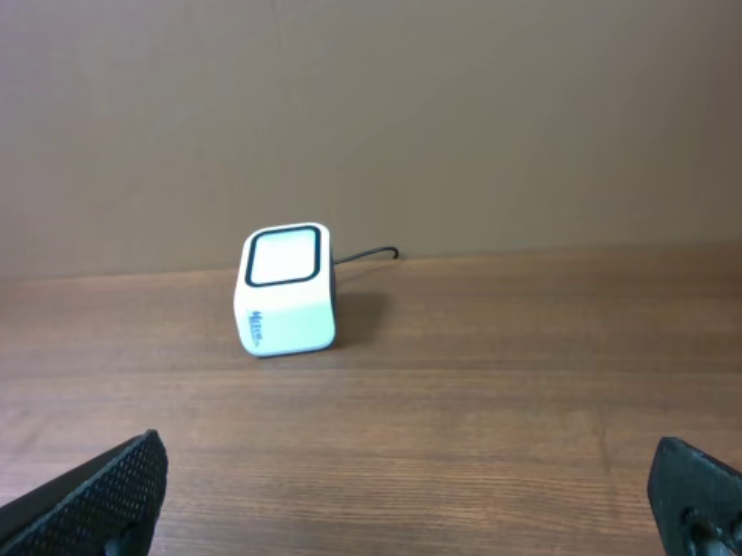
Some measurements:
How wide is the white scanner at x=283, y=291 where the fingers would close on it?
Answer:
9.1 centimeters.
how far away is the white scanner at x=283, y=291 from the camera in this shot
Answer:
45.4 centimeters.
